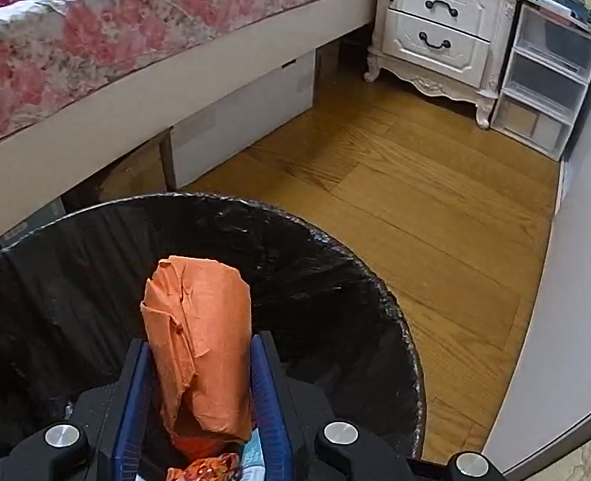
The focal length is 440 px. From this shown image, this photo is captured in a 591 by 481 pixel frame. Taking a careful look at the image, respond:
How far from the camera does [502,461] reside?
0.580m

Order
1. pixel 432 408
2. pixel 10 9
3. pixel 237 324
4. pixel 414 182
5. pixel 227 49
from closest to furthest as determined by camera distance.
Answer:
pixel 237 324, pixel 10 9, pixel 432 408, pixel 227 49, pixel 414 182

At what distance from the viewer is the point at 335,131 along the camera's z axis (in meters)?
1.442

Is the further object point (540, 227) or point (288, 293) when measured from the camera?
point (540, 227)

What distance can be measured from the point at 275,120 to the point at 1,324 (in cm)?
123.2

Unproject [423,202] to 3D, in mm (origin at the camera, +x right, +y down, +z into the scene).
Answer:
(370, -107, 1226)

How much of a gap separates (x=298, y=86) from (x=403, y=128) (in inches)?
15.80

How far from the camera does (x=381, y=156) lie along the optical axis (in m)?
1.359

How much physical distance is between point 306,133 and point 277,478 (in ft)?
4.594

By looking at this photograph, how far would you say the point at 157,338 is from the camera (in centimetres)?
10.9

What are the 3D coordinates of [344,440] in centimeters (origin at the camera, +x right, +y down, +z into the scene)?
(1.0, 3.6, 7.5)

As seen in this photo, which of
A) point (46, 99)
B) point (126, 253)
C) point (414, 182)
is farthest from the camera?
point (414, 182)

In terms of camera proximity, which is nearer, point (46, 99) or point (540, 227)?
point (46, 99)

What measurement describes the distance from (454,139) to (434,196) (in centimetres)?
37.8

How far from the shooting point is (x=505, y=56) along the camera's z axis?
140.2 centimetres

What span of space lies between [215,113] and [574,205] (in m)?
1.001

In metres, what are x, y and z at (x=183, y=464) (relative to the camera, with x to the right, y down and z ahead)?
(-0.066, 0.145, 0.251)

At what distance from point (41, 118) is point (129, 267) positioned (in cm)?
51.7

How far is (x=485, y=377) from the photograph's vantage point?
0.845m

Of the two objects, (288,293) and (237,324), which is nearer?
(237,324)

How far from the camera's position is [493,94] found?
4.857 feet

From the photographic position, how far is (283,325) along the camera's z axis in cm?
30.2

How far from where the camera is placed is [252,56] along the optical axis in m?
1.073
